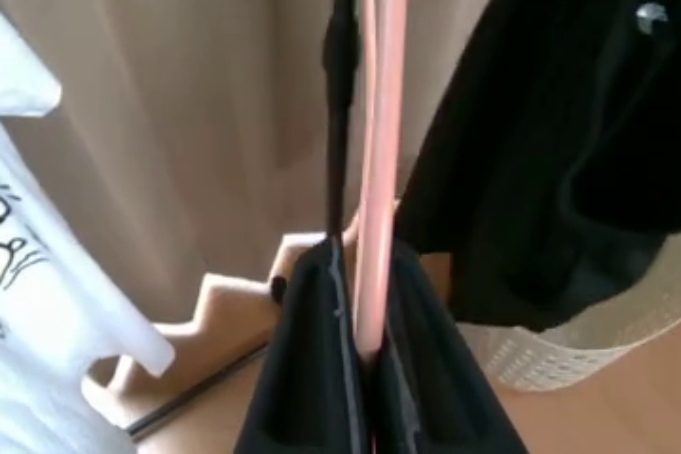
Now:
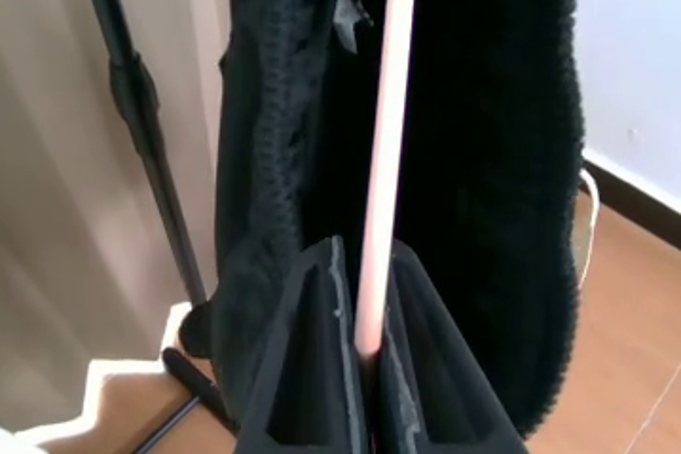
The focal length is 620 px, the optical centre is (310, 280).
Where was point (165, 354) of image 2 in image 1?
[274, 281]
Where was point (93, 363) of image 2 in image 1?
[208, 276]
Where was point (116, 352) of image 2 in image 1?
[230, 270]
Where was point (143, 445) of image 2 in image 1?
[241, 359]
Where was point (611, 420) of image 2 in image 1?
out of view
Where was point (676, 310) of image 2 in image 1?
out of view
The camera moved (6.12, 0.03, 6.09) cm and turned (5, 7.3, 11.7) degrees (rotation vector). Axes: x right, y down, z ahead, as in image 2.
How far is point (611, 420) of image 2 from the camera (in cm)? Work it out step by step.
In image 1: out of view, so can't triangulate
Depth ~ 118.3 cm
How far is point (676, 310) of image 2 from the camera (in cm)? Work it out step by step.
In image 1: out of view, so can't triangulate
Depth ~ 130.7 cm
